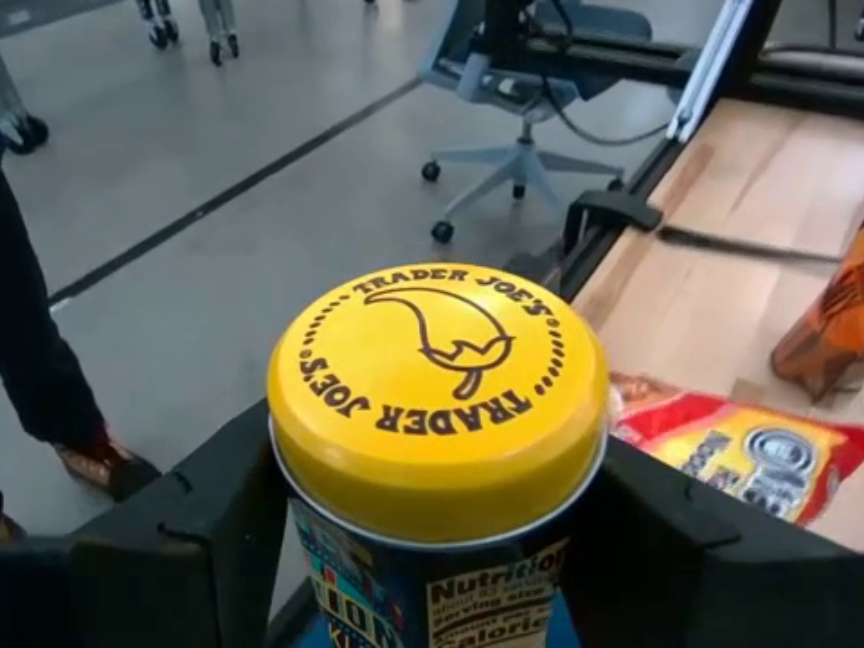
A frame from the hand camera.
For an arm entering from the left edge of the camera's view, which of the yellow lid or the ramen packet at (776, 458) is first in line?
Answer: The yellow lid.
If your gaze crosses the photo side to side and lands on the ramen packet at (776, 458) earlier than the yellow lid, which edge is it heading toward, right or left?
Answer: Left.
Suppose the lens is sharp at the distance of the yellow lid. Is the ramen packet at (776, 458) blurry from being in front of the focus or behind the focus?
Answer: Behind the focus.
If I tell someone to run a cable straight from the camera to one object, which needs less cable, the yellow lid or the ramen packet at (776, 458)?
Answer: The yellow lid.
